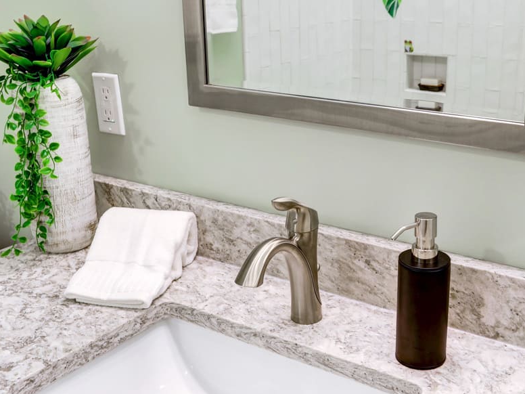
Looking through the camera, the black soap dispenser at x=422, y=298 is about 1.20m away.
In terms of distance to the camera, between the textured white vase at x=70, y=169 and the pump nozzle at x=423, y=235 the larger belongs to the textured white vase.
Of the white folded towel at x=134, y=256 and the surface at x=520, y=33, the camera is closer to the surface at x=520, y=33.
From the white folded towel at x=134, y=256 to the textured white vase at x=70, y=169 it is 0.18m.
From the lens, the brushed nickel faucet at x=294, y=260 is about 1.30m away.
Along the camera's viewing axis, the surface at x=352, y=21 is 1.29m out.
